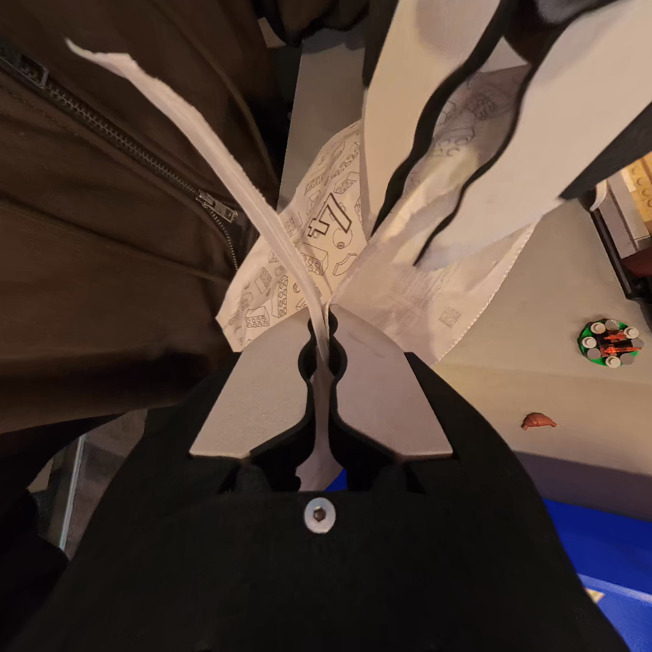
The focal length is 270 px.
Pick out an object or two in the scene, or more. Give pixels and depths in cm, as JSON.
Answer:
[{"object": "bag", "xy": [317, 225], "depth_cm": 17.7}, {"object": "strip", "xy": [197, 120], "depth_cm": 7.9}]

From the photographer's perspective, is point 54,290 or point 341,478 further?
point 341,478

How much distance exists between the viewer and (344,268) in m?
0.162

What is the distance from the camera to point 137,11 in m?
0.155

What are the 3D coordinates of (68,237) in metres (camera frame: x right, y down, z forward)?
(-0.147, -0.050, 0.156)

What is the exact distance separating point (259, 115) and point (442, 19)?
0.243m

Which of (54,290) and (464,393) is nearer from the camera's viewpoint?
(54,290)

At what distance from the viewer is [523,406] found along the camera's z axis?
0.676ft

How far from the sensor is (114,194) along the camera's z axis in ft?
0.558

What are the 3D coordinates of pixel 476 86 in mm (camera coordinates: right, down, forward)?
(65, -102, 117)

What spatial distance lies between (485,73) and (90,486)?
2.186 meters

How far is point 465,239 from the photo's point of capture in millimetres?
101

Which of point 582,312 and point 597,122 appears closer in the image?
point 597,122

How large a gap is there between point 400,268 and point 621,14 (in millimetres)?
87

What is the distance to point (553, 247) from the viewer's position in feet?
0.684

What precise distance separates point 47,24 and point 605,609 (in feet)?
1.505

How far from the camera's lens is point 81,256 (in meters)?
0.165

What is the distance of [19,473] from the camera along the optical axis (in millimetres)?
198
